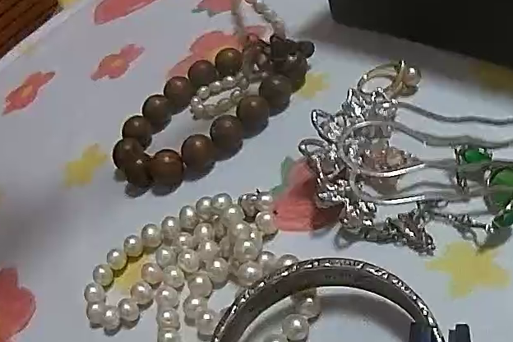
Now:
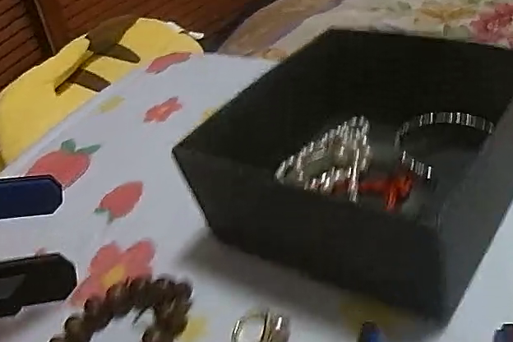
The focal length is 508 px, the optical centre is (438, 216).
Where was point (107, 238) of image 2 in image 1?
[209, 27]
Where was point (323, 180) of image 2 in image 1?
out of view
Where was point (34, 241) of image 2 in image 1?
[120, 41]
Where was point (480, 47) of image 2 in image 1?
out of view
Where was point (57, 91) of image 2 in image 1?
out of view
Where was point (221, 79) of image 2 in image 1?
out of view
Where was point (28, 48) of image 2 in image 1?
out of view
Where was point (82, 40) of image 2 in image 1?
out of view
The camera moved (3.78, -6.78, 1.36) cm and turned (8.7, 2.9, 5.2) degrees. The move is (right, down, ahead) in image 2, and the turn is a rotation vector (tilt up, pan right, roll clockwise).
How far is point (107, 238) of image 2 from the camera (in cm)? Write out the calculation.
Same point in image 1: (209, 27)
Lens distortion: too large to triangulate
Depth ≈ 24.5 cm
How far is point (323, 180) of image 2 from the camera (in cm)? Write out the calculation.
Same point in image 1: out of view, so can't triangulate
Depth ≈ 25.7 cm
